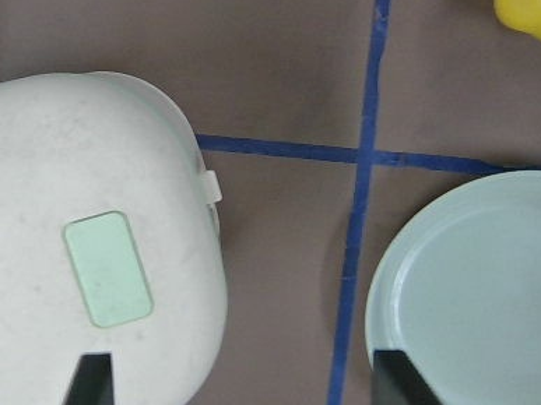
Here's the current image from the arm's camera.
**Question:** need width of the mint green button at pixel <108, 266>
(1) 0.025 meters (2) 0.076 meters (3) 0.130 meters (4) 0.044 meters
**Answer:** 1

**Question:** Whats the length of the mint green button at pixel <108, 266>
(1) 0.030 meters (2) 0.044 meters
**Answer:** 2

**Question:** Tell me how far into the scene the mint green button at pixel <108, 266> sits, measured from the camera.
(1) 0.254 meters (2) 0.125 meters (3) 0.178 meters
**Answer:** 1

